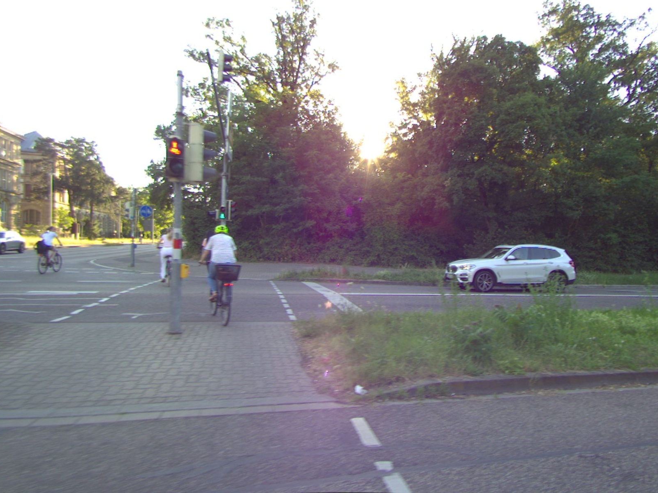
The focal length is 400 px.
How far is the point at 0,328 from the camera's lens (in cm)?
603

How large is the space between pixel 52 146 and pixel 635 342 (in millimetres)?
88757

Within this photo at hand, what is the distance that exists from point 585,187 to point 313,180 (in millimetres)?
14520

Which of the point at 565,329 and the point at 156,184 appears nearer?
the point at 565,329

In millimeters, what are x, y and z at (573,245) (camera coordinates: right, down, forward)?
(13951, -66, 22448)

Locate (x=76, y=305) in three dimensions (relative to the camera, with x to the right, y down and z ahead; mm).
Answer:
(-4825, 1098, 7996)

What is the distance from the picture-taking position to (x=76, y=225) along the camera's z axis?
2738 inches

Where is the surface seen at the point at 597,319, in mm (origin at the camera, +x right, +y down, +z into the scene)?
(4506, 1167, 6576)

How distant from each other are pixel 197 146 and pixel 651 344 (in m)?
6.90

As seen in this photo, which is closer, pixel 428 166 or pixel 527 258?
pixel 527 258

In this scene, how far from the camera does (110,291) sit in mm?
9939

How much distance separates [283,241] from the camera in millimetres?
24519

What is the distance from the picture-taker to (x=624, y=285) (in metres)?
16.3

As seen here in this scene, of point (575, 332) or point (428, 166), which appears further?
point (428, 166)

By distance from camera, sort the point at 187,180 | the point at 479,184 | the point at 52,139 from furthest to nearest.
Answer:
the point at 52,139 → the point at 479,184 → the point at 187,180

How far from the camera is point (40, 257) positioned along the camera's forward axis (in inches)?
618

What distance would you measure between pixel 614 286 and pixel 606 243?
29.7 ft

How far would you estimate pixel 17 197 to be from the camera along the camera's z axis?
66.8 m

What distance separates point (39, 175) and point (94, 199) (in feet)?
32.9

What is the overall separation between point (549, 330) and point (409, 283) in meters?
9.39

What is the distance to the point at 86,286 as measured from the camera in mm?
10781

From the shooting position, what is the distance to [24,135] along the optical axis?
6723cm

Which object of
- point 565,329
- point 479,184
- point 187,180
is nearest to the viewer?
point 565,329
